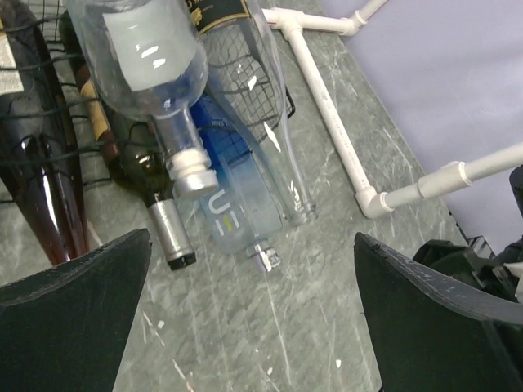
### How far should the end effector advance along its axis to be level with the labelled bottle at pixel (142, 49)?
17.0 centimetres in the pointing direction.

### Is the separation between the silver cap at pixel (195, 185) and the tool tip below 16 centimetres? (yes/no)
Yes.

### Before grasping the labelled bottle at pixel (142, 49), should you move the gripper right? (yes/no)
No.

